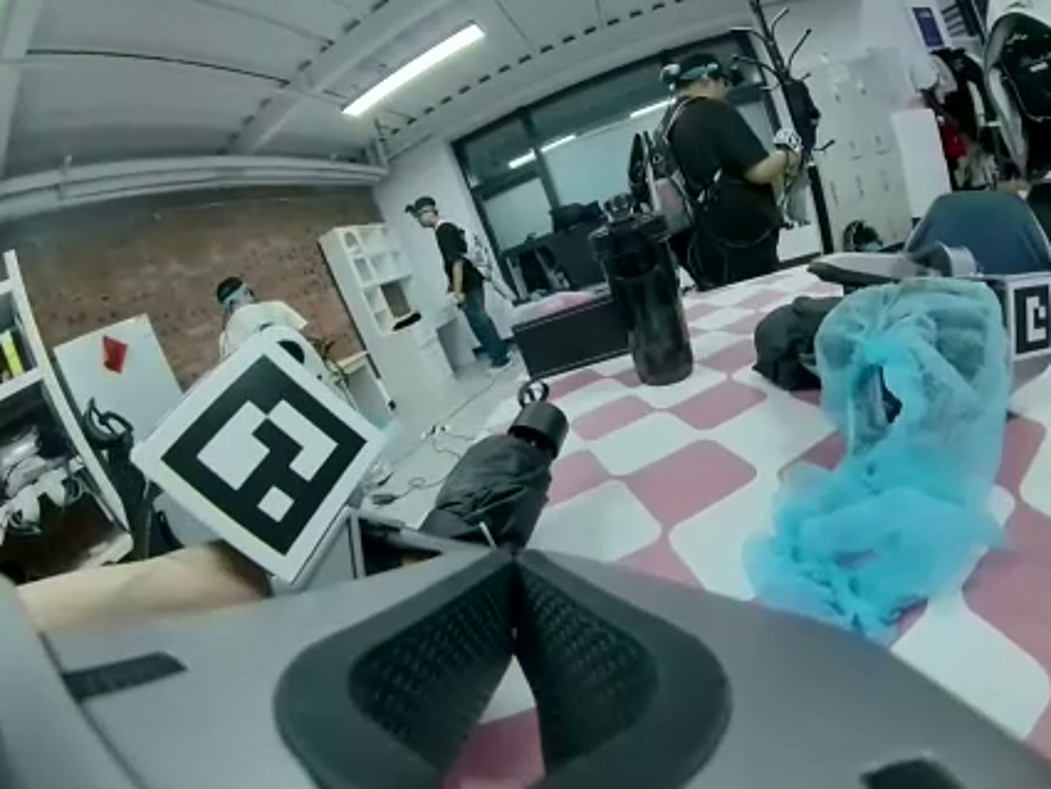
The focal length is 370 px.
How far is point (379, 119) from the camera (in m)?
3.41
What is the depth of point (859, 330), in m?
0.18
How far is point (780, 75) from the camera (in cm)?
116.0
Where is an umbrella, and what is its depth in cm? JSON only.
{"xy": [480, 486], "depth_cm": 20.7}
